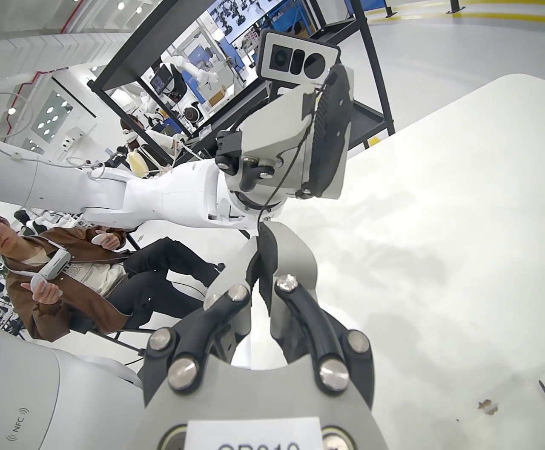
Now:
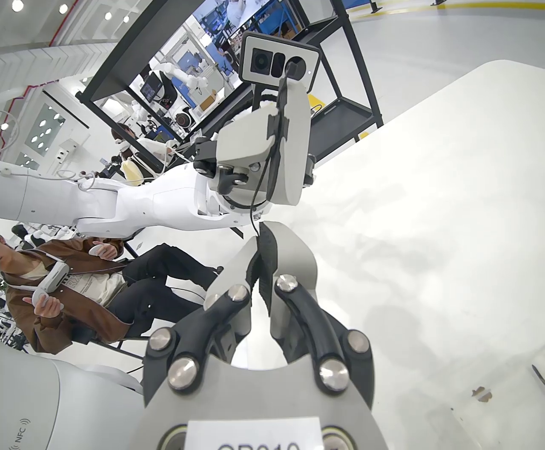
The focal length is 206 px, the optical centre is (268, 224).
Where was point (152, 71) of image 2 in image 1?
[163, 64]
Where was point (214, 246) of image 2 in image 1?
[216, 242]
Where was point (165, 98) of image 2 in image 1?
[174, 91]
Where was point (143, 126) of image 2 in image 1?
[150, 118]
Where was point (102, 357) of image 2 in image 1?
[98, 346]
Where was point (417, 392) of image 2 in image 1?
[424, 402]
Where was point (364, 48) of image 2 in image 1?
[379, 52]
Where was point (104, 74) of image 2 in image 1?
[117, 64]
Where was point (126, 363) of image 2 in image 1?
[123, 354]
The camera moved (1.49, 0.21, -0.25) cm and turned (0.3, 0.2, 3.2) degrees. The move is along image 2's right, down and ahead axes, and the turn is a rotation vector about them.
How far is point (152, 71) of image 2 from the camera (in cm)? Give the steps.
Same point in image 1: (163, 64)
Lens distortion: too large to triangulate
Depth ≈ 184.3 cm
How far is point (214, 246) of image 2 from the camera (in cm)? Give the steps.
Same point in image 1: (216, 242)
Lens distortion: small
Corrected for the turn = (216, 242) rotated by (-0.3, -0.2, -3.2) degrees = (216, 246)
Parallax in x = 216 − 214 = 2 px, too small to triangulate
Depth ≈ 169.6 cm
